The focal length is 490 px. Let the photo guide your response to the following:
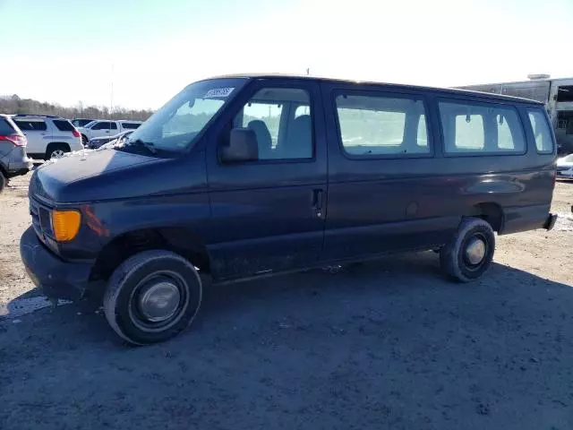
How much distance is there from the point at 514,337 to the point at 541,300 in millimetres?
1211

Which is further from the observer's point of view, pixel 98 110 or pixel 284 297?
pixel 98 110

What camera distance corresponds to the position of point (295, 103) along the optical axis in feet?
14.3

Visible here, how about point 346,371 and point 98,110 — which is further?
point 98,110

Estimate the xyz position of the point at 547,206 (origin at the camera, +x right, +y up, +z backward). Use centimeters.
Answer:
(335, 11, -624)

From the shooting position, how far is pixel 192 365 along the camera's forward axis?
3525 mm

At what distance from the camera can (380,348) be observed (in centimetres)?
390

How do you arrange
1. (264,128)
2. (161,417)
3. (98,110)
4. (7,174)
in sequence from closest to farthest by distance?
(161,417) → (264,128) → (7,174) → (98,110)

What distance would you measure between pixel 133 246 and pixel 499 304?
144 inches

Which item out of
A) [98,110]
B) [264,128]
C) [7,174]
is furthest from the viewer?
[98,110]

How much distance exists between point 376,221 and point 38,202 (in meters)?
3.03

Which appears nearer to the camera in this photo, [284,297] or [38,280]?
[38,280]

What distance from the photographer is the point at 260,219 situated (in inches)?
163

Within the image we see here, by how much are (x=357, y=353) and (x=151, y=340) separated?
161 cm

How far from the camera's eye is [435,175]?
16.8 ft

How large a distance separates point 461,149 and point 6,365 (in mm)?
4725

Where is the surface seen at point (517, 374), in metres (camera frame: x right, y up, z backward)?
(1.71, -1.17, -3.59)

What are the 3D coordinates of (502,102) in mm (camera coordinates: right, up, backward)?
(2614, 1358, -5883)

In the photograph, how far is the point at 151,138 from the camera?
4293 millimetres

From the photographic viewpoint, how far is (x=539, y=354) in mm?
3928

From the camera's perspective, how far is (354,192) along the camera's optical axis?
14.9 feet

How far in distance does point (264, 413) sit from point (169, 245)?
5.53 feet

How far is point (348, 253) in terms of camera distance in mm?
4738
